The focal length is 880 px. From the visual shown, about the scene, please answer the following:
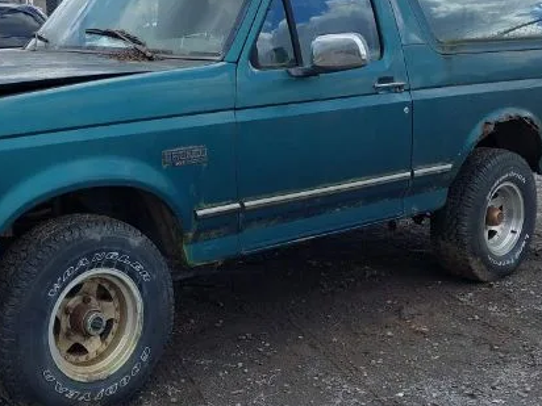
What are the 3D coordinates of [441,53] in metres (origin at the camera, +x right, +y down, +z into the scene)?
(0.95, -0.84, 5.03)

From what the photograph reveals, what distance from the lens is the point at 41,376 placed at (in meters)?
3.47

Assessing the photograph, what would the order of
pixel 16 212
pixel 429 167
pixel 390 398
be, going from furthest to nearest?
pixel 429 167 → pixel 390 398 → pixel 16 212

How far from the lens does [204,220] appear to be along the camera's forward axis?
3965mm

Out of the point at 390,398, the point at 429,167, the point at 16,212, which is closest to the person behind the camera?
the point at 16,212

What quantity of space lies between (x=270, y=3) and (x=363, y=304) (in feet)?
6.37

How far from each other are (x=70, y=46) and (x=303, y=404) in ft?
7.25

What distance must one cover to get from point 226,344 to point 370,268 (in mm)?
1616

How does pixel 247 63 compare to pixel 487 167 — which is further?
pixel 487 167

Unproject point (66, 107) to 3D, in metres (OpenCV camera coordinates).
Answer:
(-0.81, -0.38, 3.43)

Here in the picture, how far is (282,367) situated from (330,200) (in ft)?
2.86

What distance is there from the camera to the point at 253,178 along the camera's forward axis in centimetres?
410

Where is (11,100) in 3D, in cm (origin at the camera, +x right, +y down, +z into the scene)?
(-100, -40, 331)

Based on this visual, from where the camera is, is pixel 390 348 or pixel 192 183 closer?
pixel 192 183

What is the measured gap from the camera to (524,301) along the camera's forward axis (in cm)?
537

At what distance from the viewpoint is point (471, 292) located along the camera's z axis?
5.52 meters

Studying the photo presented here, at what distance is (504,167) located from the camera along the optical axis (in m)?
5.50

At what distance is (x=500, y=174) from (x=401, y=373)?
170 centimetres

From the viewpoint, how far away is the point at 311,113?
4.30m

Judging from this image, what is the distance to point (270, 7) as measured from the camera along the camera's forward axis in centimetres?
421

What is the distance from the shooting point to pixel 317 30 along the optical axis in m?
4.45

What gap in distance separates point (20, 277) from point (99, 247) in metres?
0.35
